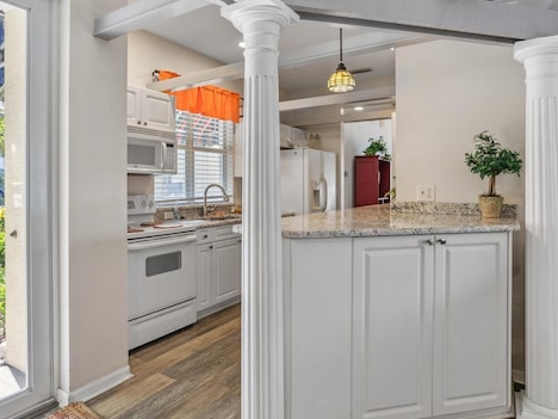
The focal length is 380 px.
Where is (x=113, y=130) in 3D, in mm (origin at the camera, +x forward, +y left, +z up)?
(2402, 1062, 507)

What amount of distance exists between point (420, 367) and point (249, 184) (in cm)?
131

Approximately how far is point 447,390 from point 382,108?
3.90m

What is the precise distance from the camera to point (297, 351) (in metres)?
1.82

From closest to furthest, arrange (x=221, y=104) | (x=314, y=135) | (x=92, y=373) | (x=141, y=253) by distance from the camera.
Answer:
(x=92, y=373) → (x=141, y=253) → (x=221, y=104) → (x=314, y=135)

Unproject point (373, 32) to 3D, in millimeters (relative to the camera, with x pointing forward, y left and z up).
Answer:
(2264, -572, 1069)

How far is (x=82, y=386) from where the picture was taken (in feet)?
7.50

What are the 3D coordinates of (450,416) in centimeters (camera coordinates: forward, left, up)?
(207, -91, -109)

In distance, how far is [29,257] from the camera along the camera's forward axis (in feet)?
6.88

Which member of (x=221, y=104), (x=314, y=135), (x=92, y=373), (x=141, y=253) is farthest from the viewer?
(x=314, y=135)

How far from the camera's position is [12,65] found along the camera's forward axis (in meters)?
2.02

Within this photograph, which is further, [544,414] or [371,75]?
[371,75]

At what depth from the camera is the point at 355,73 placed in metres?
5.16

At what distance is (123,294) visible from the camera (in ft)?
8.32

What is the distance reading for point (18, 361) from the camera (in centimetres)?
214

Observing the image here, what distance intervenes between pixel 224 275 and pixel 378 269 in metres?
2.30

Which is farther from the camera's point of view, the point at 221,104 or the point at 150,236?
the point at 221,104

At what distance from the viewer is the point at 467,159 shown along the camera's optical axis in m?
2.49

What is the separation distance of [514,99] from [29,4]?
9.81ft

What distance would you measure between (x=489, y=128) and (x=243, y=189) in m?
1.94

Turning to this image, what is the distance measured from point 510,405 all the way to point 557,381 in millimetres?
273

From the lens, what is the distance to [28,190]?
2.08 m

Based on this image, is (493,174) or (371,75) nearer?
(493,174)
